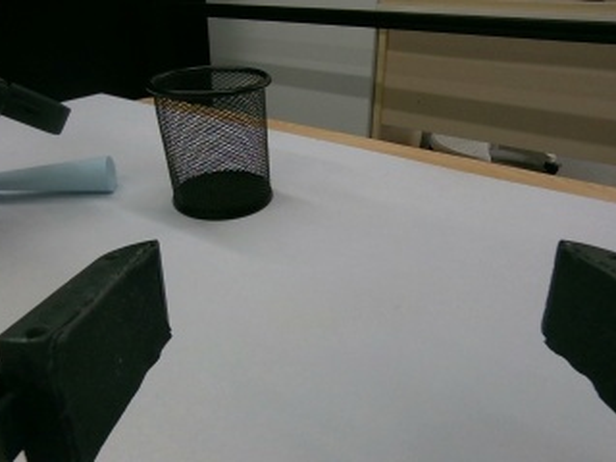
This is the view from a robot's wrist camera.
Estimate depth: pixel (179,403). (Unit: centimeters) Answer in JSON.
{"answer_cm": 18.5}
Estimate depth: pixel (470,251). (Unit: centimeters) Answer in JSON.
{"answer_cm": 28.6}
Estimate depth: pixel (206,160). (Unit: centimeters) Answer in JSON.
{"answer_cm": 30.1}
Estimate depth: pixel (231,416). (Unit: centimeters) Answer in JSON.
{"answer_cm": 17.9}
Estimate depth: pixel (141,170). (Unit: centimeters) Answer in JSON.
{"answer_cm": 41.0}
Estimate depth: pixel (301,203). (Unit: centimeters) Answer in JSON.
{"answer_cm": 34.9}
